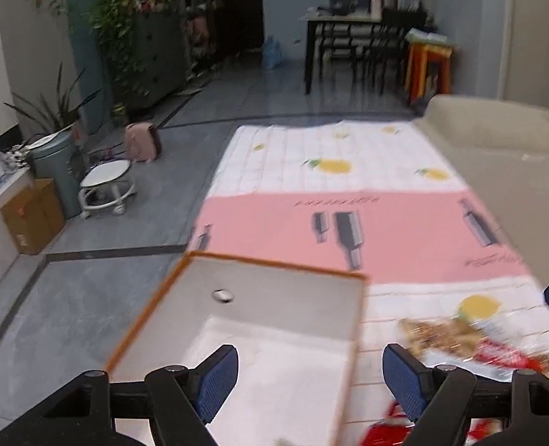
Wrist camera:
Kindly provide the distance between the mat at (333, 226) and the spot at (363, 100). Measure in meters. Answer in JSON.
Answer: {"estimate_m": 2.63}
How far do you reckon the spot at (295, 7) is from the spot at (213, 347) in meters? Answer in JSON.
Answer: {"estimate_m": 4.97}
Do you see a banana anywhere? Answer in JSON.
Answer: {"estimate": false}
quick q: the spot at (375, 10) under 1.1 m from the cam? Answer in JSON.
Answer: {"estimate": false}
